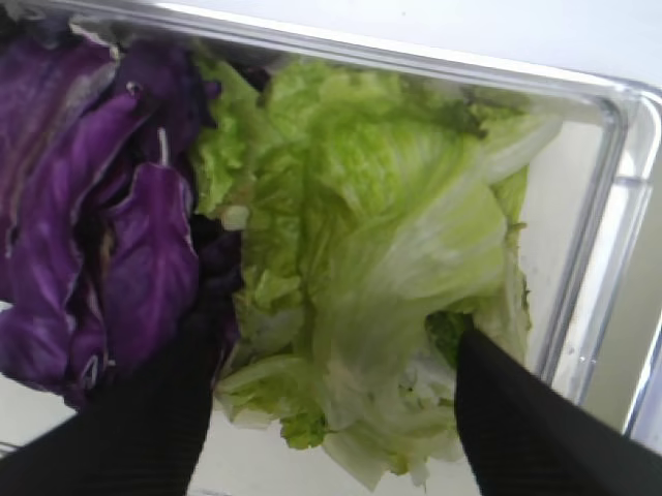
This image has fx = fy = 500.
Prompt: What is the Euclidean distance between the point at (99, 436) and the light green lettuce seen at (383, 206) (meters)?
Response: Approximately 0.079 meters.

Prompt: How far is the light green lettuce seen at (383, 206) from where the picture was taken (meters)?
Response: Approximately 0.127 meters.

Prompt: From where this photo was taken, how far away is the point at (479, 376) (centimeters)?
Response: Approximately 9.5 centimeters.

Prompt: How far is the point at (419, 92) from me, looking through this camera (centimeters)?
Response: Approximately 12.4 centimeters.

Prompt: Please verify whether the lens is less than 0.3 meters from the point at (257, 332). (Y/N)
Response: Y.

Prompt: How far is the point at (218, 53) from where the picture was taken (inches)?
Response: Approximately 5.5 inches.

